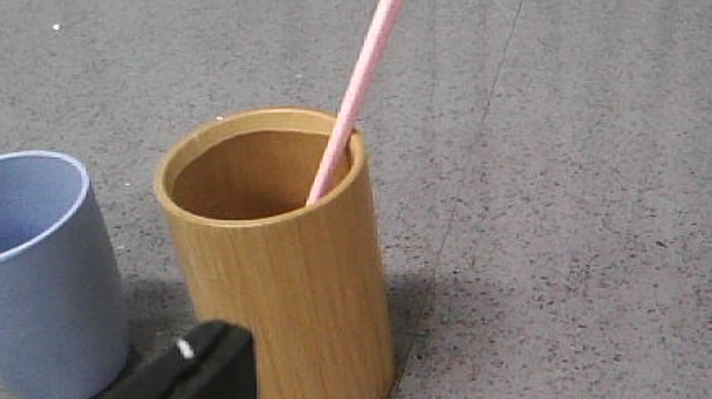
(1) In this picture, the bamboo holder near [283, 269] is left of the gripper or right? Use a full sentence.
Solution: To line up with the bamboo holder, the gripper must shift left.
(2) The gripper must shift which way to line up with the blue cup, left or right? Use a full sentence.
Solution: The side of the gripper that the blue cup is on is the left.
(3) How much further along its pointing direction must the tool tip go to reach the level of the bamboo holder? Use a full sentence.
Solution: In the pointing direction, the distance still to close between the jaws and the bamboo holder is 17.2 centimetres.
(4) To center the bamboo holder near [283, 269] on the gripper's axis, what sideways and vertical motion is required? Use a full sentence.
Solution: The sideways and vertical offset from the gripper's axis to the bamboo holder near [283, 269] is 7.5 centimetres to the left and 7.8 centimetres down.
